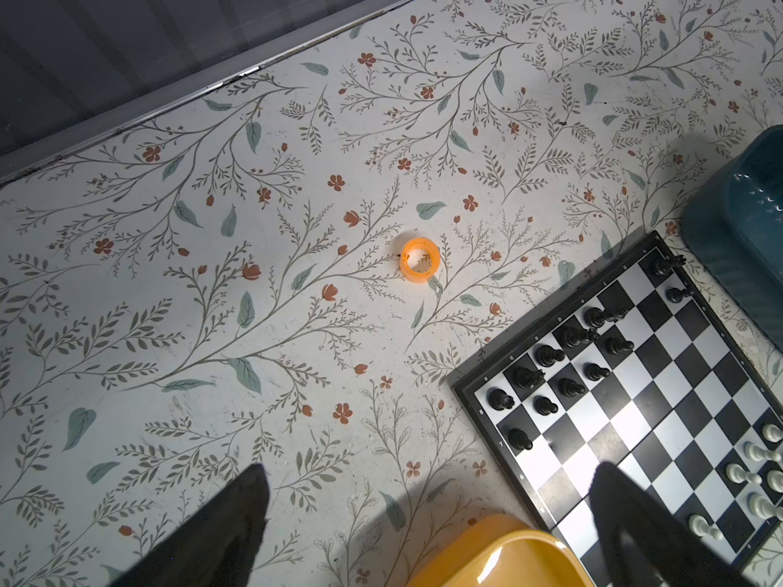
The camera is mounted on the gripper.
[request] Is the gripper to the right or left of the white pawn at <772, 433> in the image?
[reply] Left.
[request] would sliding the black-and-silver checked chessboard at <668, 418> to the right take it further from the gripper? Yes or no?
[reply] Yes.
